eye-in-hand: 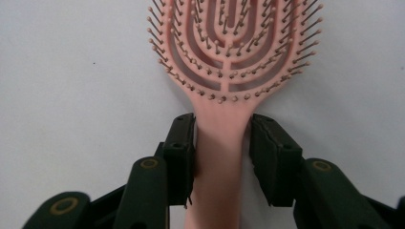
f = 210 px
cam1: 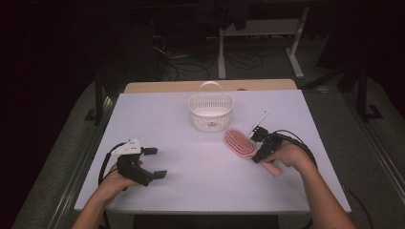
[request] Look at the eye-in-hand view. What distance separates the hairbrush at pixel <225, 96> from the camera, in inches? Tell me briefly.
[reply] The camera is 3.1 inches from the hairbrush at pixel <225, 96>.
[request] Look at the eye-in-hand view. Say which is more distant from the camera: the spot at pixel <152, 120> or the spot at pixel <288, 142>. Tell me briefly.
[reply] The farther one is the spot at pixel <152, 120>.
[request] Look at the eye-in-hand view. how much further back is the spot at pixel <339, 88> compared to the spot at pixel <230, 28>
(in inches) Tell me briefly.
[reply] Roughly 1.0 inches farther from the camera.
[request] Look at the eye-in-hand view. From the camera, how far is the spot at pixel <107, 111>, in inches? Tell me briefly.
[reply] Around 4.5 inches.
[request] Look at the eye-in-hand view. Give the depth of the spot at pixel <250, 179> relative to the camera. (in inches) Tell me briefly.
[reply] About 4.4 inches.
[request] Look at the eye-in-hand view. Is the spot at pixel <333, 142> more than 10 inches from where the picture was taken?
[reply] No
